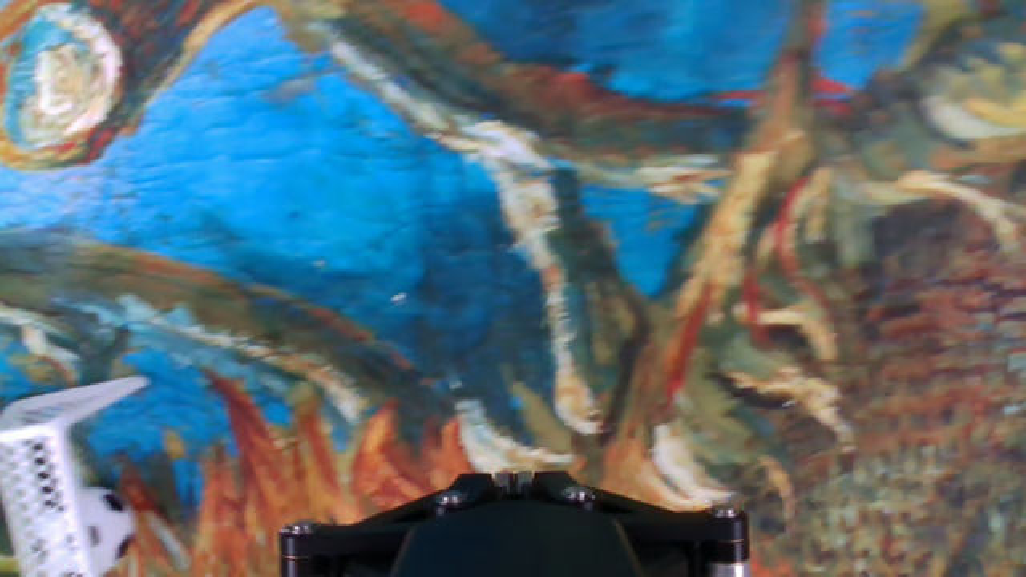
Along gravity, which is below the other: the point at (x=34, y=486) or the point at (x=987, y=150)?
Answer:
It's the point at (x=987, y=150).
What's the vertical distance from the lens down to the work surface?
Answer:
The camera is at 0.301 meters.
